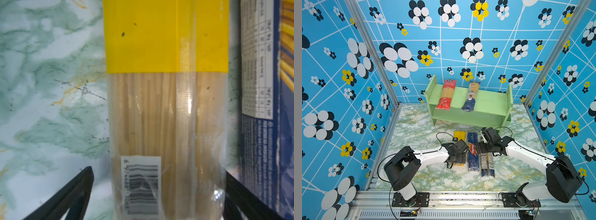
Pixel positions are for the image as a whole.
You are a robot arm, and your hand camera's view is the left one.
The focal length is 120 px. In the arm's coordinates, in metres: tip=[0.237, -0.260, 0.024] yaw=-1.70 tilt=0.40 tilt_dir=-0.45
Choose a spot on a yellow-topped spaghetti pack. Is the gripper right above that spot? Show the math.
Yellow-topped spaghetti pack: pixel (165, 38)
Going straight down, the gripper lands at: (151, 173)
Gap right in the picture ≈ 0.006 m
Gap up in the picture ≈ 0.086 m
Picture right, in the arm's axes = (cos(yaw), sin(yaw)) = (cos(-1.70), sin(-1.70)) = (-0.129, -0.992)
Picture up, in the arm's axes = (-sin(yaw), cos(yaw)) = (0.992, -0.129)
Move = gap right × picture right + gap up × picture up = 0.006 × (-0.129, -0.992) + 0.086 × (0.992, -0.129) = (0.085, -0.017) m
Target = tip + move = (0.237, -0.260) + (0.085, -0.017) = (0.322, -0.277) m
Length of the move = √(0.085² + (-0.017)²) = 0.087 m
Lined up (within 0.02 m)? 0.087 ≥ 0.02, so no
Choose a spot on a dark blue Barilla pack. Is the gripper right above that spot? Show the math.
Dark blue Barilla pack: pixel (293, 113)
Going straight down, the gripper lands at: (151, 173)
Gap right in the picture ≈ 0.090 m
Gap up in the picture ≈ 0.044 m
Picture right, in the arm's axes = (cos(yaw), sin(yaw)) = (cos(-1.70), sin(-1.70)) = (-0.129, -0.992)
Picture up, in the arm's axes = (-sin(yaw), cos(yaw)) = (0.992, -0.129)
Move = gap right × picture right + gap up × picture up = 0.090 × (-0.129, -0.992) + 0.044 × (0.992, -0.129) = (0.032, -0.095) m
Target = tip + move = (0.237, -0.260) + (0.032, -0.095) = (0.269, -0.355) m
Length of the move = √(0.032² + (-0.095)²) = 0.100 m
Lined up (within 0.02 m)? 0.100 ≥ 0.02, so no
